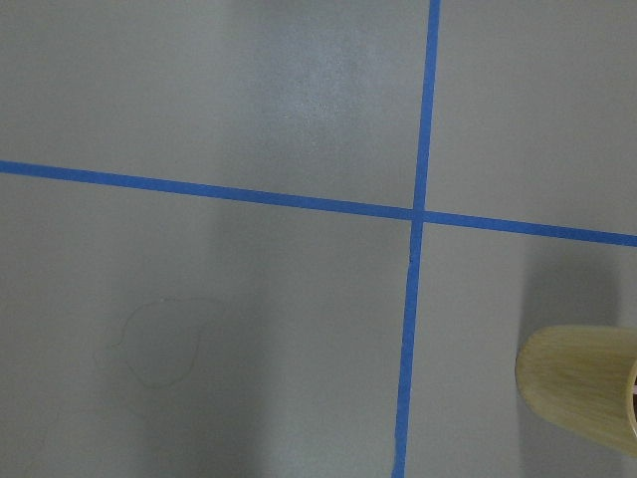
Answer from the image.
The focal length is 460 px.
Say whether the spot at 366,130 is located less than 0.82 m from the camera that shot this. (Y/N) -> Y
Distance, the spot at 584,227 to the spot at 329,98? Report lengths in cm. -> 25.1 cm
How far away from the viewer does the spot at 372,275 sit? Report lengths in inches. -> 15.2 in
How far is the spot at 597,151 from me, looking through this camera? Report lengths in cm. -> 41.4 cm
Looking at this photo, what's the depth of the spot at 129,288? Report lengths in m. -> 0.374 m
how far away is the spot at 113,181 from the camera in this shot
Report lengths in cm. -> 38.4 cm
